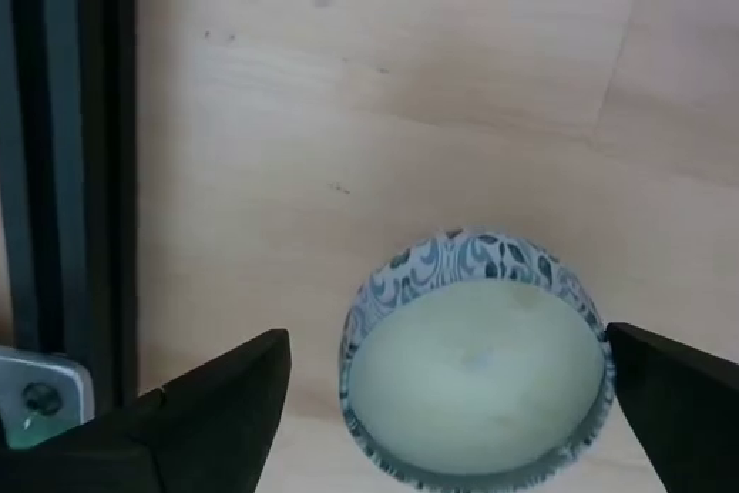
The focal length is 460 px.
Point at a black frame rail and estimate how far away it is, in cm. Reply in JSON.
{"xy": [64, 185], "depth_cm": 10.5}
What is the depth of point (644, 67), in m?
0.10
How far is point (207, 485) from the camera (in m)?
0.07
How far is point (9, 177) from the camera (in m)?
0.10
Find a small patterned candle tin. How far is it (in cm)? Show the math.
Location: (476, 385)
Edge pixels: (346, 421), (595, 312)
Apparent span = sqrt((595 - 346)^2 + (421 - 312)^2) = 272 px
Actual span ≈ 5.6 cm
Distance = focal length * actual span / apparent span = 460 * 5.6 / 272 = 9.5 cm
